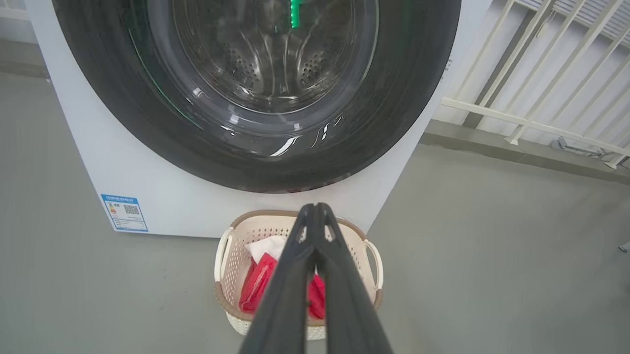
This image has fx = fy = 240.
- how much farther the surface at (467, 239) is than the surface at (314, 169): 46cm
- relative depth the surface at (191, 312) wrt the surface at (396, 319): -12cm
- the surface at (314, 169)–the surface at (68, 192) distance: 58cm
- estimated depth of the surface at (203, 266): 51cm
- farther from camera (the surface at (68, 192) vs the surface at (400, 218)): The surface at (400, 218)
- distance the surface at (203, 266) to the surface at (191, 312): 10cm
